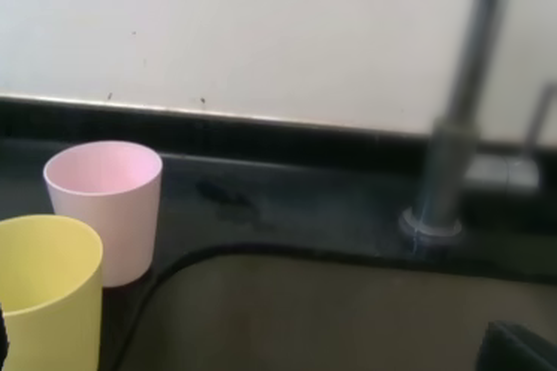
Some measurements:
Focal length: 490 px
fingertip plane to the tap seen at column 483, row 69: 283 mm.
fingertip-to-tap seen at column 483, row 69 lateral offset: Right by 172 mm.
